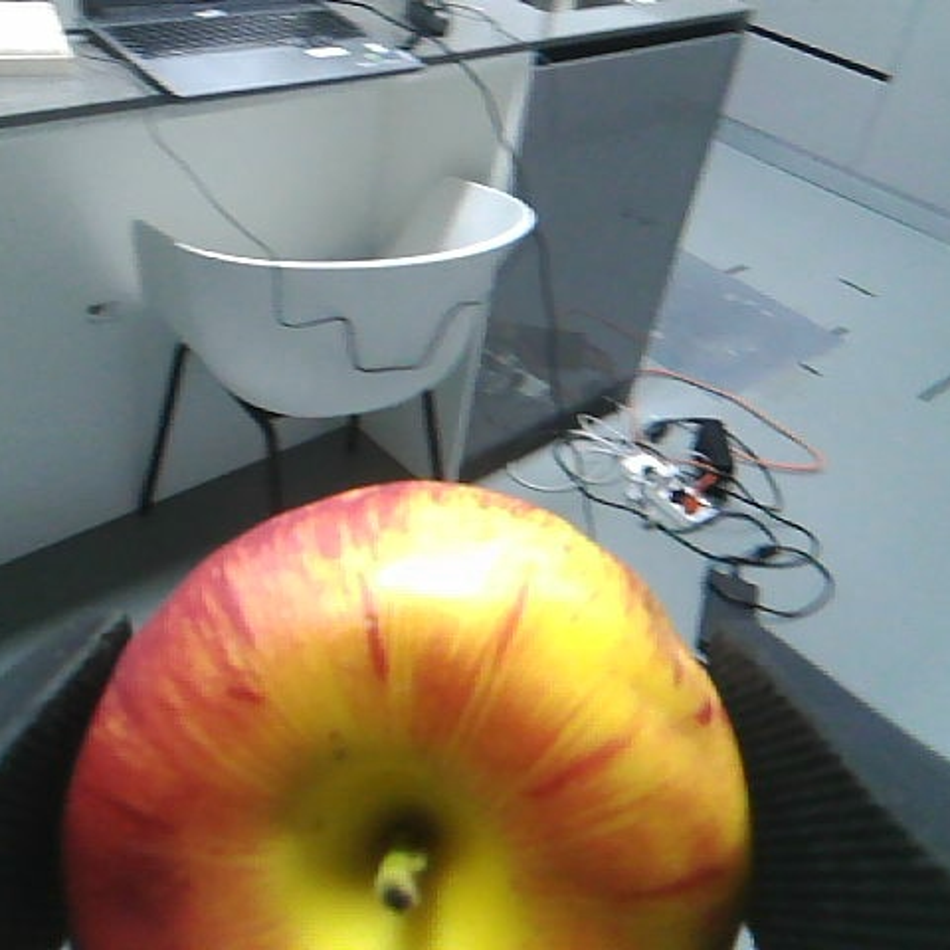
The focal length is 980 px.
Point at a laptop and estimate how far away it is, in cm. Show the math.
Location: (196, 48)
Edges: (107, 48), (396, 48)
Size in the image = 396 - 107 = 289 px
Actual size: about 36.7 cm
Distance = focal length * actual size / size in the image = 980 * 36.7 / 289 = 124.4 cm
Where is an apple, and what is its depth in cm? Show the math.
Location: (412, 723)
Edges: (95, 715), (725, 715)
Size in the image = 725 - 95 = 630 px
Actual size: about 6.4 cm
Distance = focal length * actual size / size in the image = 980 * 6.4 / 630 = 10.0 cm
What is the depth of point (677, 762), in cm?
9.4
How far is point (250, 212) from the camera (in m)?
1.682
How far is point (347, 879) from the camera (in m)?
0.095
